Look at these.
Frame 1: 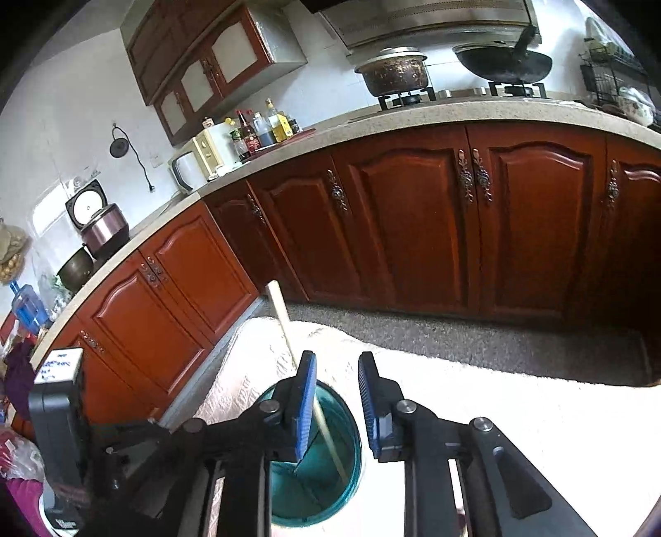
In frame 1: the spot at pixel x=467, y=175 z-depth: 543mm
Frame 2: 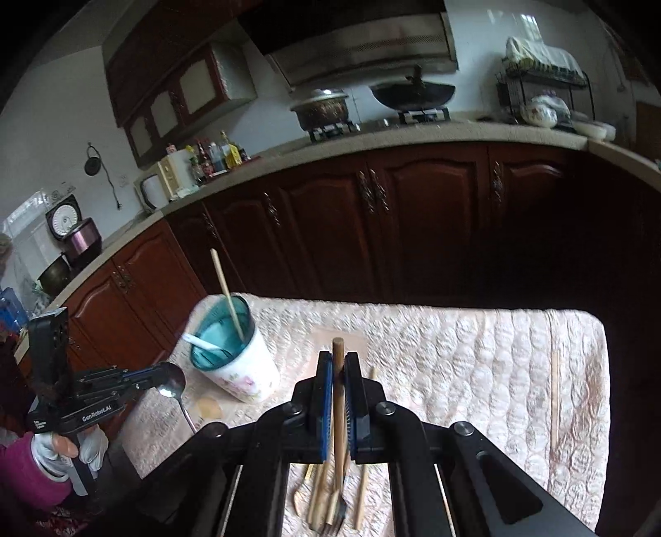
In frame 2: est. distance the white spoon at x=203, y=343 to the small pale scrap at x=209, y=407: 128mm
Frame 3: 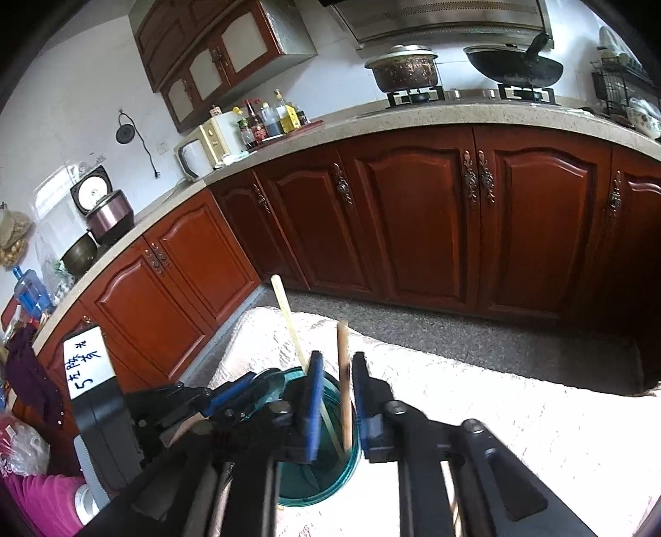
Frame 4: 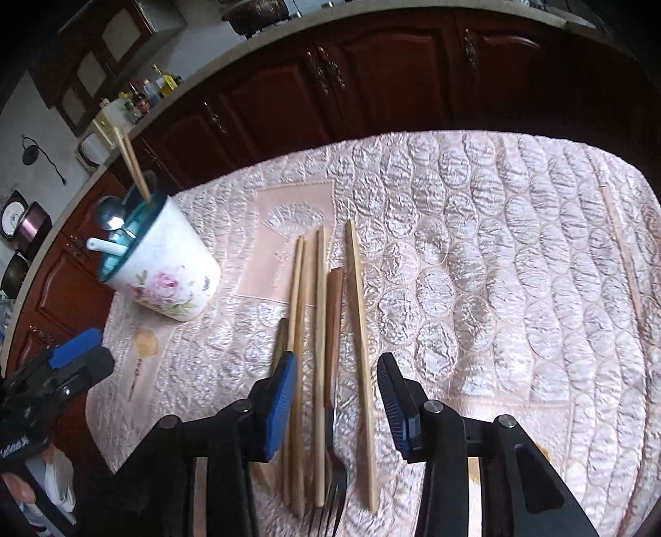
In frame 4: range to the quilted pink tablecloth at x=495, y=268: 169mm
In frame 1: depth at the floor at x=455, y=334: 913mm
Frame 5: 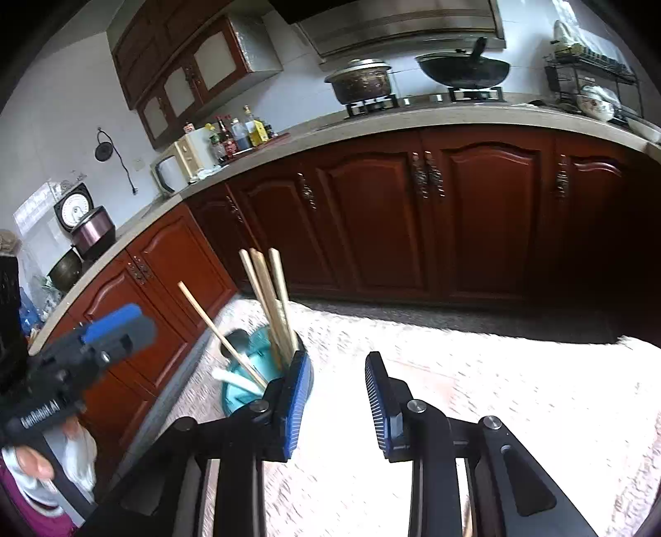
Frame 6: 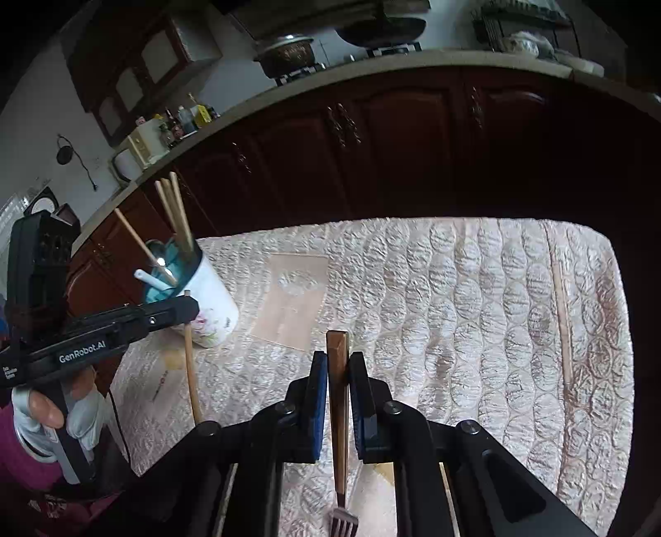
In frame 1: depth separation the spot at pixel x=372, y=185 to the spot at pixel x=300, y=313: 650mm
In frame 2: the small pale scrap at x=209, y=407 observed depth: 383mm
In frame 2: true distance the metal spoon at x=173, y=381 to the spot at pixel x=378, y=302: 990mm
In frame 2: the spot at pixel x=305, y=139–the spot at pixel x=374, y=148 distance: 712mm
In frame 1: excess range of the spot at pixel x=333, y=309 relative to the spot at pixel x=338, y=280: 206mm
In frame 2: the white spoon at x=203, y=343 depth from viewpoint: 361mm
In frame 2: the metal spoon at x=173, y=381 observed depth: 216mm
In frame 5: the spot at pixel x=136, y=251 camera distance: 934mm
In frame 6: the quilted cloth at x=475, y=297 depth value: 245mm
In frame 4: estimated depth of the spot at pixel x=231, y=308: 242mm
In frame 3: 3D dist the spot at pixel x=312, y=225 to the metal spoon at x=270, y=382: 847mm
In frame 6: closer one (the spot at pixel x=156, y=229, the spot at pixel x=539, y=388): the spot at pixel x=539, y=388
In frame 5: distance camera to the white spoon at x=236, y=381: 267mm
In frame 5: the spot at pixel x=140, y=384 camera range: 952mm
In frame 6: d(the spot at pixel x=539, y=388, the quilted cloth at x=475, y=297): 120mm
